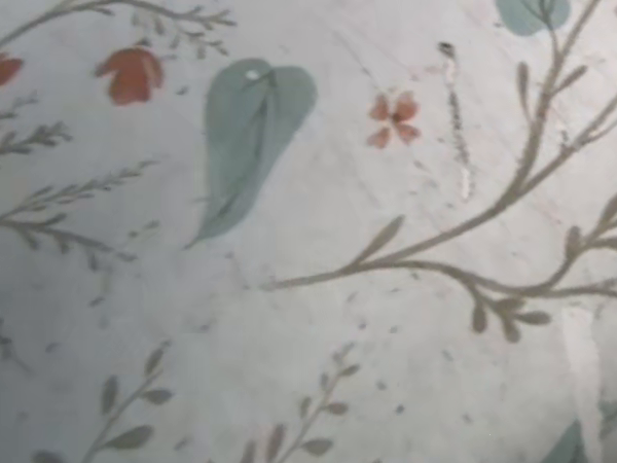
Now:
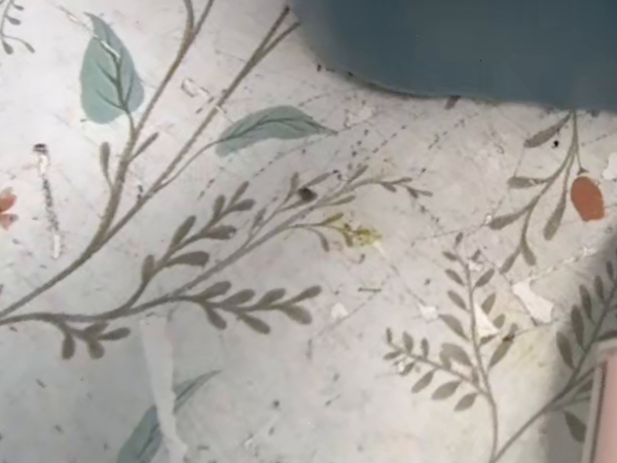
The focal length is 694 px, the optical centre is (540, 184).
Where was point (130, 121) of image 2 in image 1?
[552, 42]
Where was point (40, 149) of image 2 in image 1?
[446, 50]
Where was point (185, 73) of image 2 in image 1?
out of view
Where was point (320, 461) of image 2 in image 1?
out of view
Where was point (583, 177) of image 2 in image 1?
out of view
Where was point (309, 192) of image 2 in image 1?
out of view
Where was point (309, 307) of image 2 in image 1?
out of view
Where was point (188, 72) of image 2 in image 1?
out of view
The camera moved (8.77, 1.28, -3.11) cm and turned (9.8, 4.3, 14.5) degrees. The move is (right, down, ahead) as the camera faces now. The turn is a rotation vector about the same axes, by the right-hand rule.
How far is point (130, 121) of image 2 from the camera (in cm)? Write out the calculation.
In image 1: (552, 42)
Lens distortion: small, but non-square pixels can throw off triangulation
Depth ≈ 16.7 cm
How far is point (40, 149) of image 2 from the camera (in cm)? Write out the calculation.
In image 1: (446, 50)
Lens distortion: small, but non-square pixels can throw off triangulation
Depth ≈ 16.3 cm
